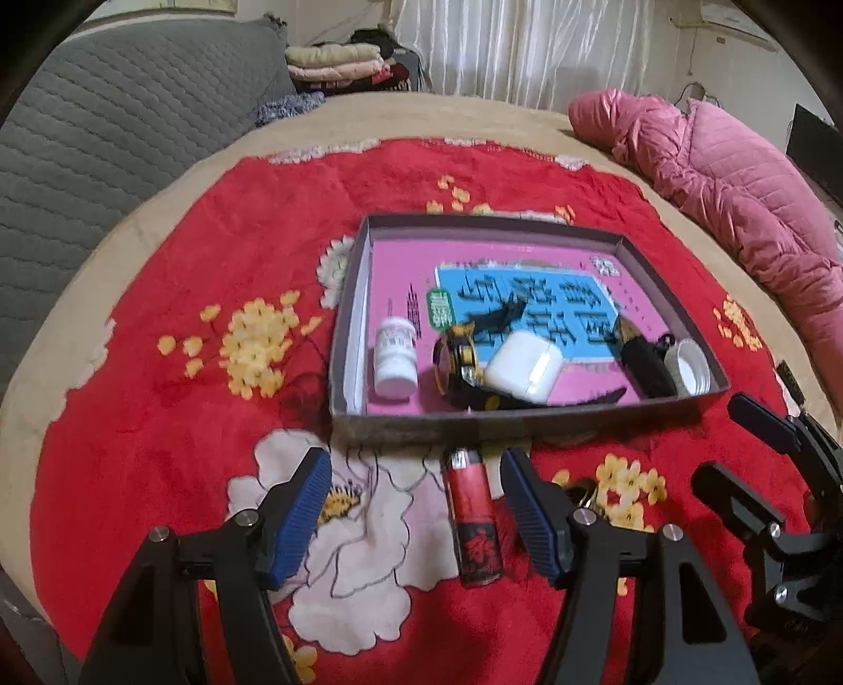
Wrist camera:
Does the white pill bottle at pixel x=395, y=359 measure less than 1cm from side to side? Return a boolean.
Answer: false
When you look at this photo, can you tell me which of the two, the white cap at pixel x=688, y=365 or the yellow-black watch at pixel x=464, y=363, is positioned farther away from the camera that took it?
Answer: Looks like the white cap.
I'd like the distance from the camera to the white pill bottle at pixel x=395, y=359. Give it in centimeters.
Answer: Around 18.7cm.
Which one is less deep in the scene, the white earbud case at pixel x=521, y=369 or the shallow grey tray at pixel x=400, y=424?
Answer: the shallow grey tray
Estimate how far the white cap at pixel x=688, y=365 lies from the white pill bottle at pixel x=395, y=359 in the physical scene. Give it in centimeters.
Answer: roughly 23.9cm
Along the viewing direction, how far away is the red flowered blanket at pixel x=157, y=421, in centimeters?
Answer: The depth is 17.2cm.
